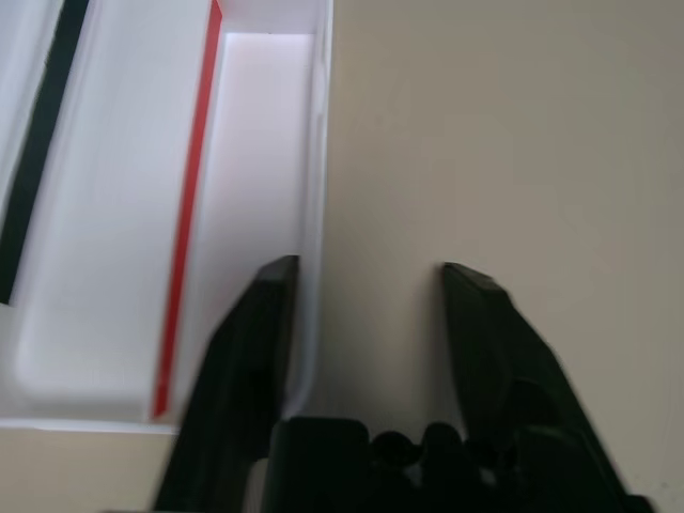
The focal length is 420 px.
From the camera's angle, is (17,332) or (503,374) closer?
(503,374)

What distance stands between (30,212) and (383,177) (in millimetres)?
107

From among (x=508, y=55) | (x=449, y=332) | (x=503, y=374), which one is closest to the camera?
(x=503, y=374)

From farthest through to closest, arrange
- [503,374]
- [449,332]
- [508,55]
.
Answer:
1. [508,55]
2. [449,332]
3. [503,374]

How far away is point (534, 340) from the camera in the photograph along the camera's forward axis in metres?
0.080

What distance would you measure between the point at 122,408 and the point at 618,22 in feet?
0.660

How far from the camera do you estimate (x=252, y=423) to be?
7.8 centimetres

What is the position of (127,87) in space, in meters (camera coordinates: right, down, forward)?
(-0.070, -0.056, 0.137)

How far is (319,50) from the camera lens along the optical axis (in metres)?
0.140

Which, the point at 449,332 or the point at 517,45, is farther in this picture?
the point at 517,45

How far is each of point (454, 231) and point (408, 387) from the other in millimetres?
46

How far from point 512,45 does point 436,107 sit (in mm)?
37

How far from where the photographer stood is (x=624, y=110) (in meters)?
0.139

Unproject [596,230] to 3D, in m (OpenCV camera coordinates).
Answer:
(0.077, -0.009, 0.127)

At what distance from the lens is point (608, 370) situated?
4.57 inches

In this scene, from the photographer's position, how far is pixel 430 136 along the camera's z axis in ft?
0.432

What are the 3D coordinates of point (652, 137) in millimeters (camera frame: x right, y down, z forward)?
(101, -39, 136)

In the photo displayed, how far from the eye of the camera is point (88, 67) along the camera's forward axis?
140 mm

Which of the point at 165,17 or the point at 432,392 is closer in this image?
the point at 432,392

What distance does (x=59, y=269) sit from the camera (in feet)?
0.399

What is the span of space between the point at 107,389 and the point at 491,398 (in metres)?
0.096

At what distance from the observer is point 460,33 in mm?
143

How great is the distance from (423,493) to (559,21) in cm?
16.0
